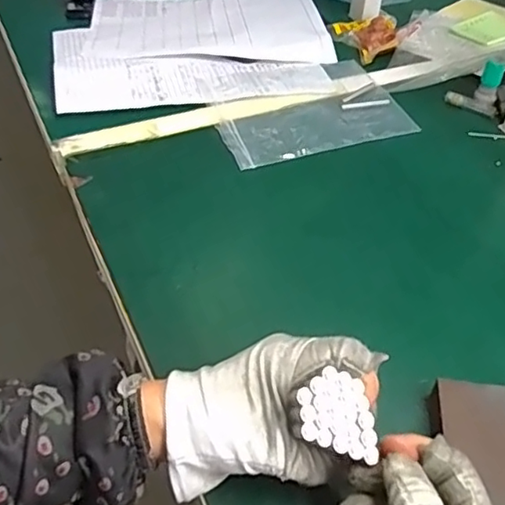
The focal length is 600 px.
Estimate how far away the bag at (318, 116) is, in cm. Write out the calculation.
Edge pixels: (218, 133), (390, 96)
Real span ≈ 18.7 cm
Span in the image = √((390 - 218)² + (133 - 96)²) = 176 px
Depth = focal length × real span / span in the image = 600 × 18.7 / 176 = 63.8 cm
